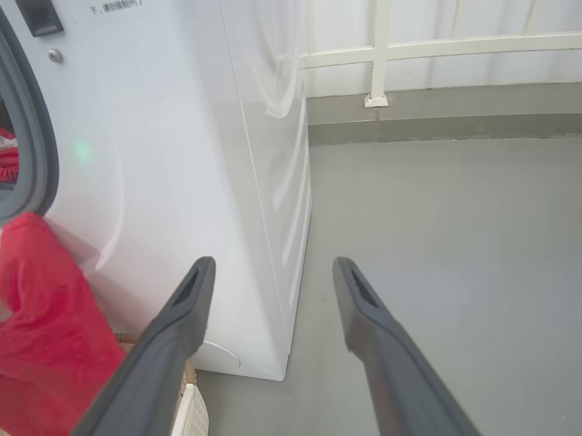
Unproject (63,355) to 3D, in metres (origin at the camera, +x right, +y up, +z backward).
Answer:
(-0.209, -0.127, -0.250)

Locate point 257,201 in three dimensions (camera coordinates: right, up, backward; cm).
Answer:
(-2.8, 1.3, -24.9)

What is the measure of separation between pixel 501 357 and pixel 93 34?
56.0 cm

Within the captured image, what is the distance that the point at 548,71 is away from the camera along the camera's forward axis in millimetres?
936

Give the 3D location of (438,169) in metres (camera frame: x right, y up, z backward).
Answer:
(0.370, 0.122, -0.782)

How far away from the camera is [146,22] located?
13.2cm

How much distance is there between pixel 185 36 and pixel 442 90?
1053 millimetres

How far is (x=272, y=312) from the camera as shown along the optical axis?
0.32 metres

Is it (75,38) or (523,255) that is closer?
(75,38)

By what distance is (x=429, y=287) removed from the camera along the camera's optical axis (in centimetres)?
52.1

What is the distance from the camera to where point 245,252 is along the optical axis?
23.0 cm

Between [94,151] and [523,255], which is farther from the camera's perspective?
[523,255]

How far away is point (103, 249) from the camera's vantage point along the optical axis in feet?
0.87

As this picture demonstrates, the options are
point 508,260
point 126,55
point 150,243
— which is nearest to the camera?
point 126,55

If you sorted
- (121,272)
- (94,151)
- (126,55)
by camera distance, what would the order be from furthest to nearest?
1. (121,272)
2. (94,151)
3. (126,55)

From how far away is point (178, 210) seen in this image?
0.21 m

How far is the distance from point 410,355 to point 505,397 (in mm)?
445

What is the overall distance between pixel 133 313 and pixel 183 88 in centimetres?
28.1

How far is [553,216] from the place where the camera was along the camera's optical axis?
24.53 inches

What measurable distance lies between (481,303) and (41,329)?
0.58 metres

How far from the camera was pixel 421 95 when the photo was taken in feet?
3.17

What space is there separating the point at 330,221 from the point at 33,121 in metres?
0.55

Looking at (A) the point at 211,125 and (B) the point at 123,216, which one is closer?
(A) the point at 211,125
